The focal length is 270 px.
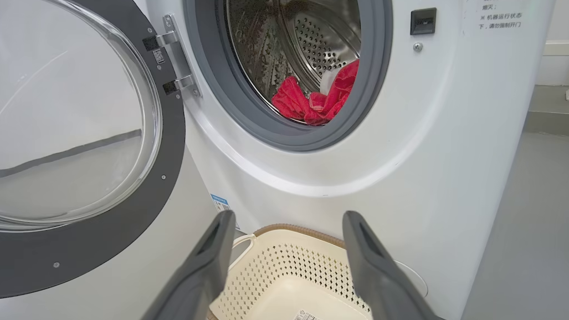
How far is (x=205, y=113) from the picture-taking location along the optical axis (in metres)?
0.53

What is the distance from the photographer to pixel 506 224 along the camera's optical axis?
0.57 m

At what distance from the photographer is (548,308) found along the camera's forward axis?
16.30 inches

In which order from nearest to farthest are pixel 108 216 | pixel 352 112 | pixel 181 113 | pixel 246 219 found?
pixel 352 112 < pixel 108 216 < pixel 181 113 < pixel 246 219

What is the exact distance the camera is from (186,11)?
42.2 centimetres

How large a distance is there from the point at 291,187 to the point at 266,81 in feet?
0.75

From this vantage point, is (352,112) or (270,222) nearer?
(352,112)

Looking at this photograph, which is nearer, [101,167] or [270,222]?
[101,167]

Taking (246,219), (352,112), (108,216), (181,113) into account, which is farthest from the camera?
(246,219)

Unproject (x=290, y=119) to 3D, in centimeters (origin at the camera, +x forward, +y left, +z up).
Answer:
(49.1, -0.8, 7.1)

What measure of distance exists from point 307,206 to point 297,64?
0.38 meters

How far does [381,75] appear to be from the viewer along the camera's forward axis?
302 millimetres

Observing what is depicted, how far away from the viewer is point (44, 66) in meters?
0.36

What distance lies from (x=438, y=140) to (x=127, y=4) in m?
0.47

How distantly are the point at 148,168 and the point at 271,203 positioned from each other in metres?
0.23

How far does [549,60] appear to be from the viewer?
808 mm

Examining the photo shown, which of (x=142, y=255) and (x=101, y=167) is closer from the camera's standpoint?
(x=101, y=167)

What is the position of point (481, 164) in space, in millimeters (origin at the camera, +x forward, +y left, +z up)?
(268, -191, -5)

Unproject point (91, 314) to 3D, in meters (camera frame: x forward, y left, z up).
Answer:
(0.592, 0.447, -0.356)

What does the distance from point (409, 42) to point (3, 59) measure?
1.556 ft

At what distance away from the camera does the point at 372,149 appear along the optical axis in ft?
1.16

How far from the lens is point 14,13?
32.2 cm

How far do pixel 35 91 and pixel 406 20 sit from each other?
0.46 meters
